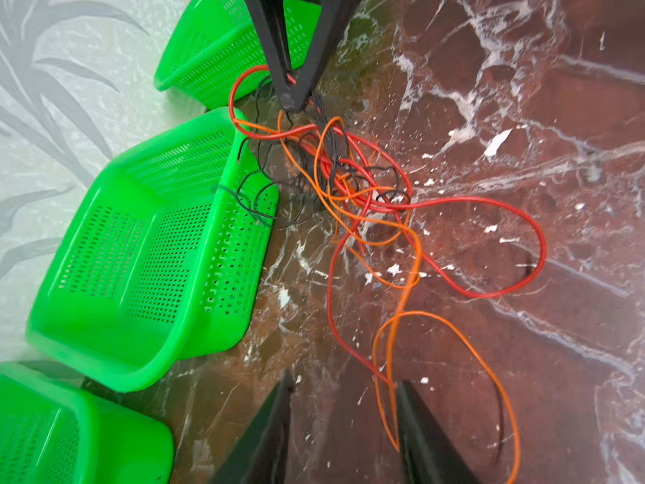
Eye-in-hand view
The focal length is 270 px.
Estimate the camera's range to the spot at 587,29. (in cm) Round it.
The spot at 587,29 sits about 21 cm away.
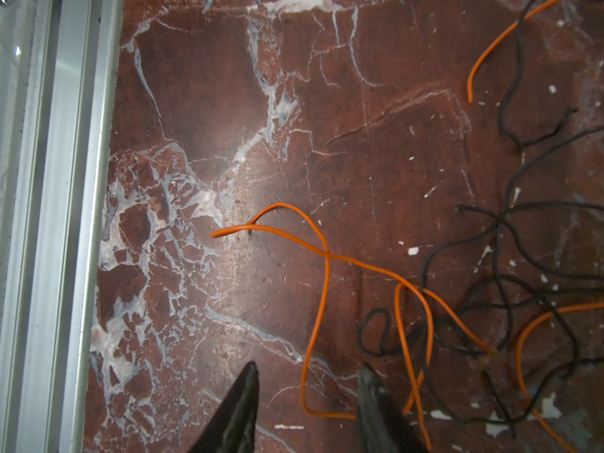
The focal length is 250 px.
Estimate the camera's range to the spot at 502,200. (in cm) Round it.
The spot at 502,200 sits about 12 cm away.
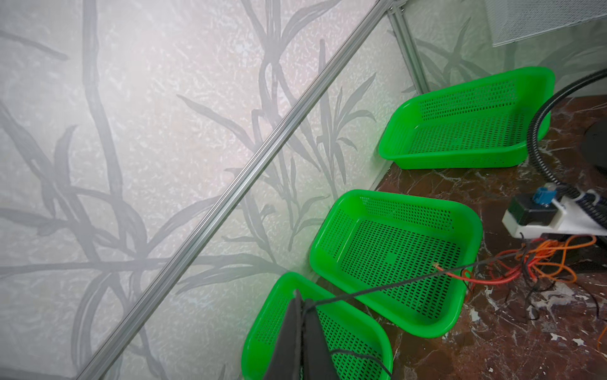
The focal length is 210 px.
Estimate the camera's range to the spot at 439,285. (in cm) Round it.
The spot at 439,285 sits about 47 cm away.
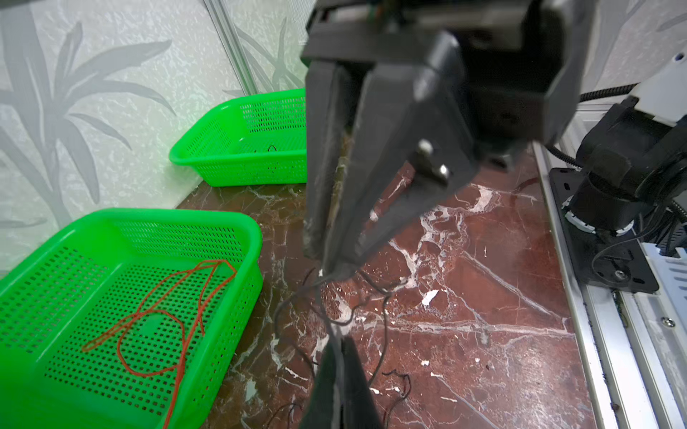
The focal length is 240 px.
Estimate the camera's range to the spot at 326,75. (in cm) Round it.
The spot at 326,75 sits about 9 cm away.
